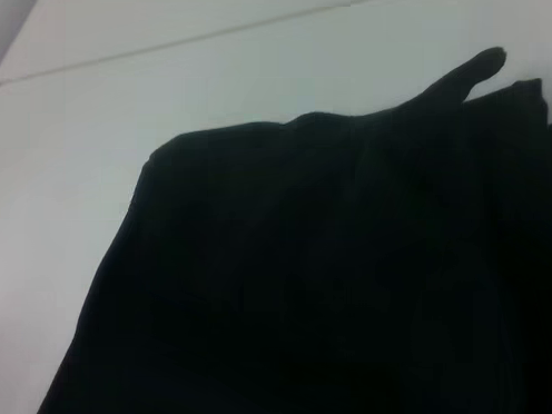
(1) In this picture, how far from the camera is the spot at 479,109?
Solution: 30.8 centimetres
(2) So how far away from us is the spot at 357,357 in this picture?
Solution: 27.5 centimetres
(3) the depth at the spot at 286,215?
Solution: 34.1 centimetres
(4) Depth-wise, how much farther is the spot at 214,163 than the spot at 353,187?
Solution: 8.5 centimetres
